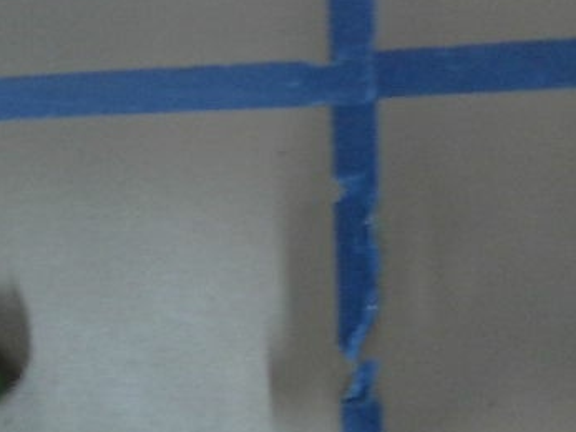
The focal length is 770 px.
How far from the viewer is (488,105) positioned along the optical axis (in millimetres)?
169

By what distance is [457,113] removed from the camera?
17.0 centimetres

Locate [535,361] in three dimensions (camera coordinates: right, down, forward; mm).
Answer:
(55, 32, 175)

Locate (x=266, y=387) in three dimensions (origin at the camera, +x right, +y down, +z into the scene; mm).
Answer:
(-5, 41, 183)

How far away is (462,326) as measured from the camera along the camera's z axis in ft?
0.578

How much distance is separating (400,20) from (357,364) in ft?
0.251

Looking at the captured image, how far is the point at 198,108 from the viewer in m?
0.175

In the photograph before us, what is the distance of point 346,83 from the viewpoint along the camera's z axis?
171 millimetres

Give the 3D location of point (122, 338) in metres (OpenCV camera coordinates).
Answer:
(-0.041, 0.030, 0.185)

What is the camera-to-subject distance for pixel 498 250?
173 millimetres

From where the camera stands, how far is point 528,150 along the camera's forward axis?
16.9cm

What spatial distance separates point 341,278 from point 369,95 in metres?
0.041

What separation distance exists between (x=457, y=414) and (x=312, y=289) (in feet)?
0.143

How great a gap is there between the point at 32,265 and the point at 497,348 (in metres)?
0.111

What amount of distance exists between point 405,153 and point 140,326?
74 millimetres

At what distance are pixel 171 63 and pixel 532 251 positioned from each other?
8.9 cm

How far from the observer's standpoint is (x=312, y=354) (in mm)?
181

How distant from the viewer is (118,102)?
6.95 inches
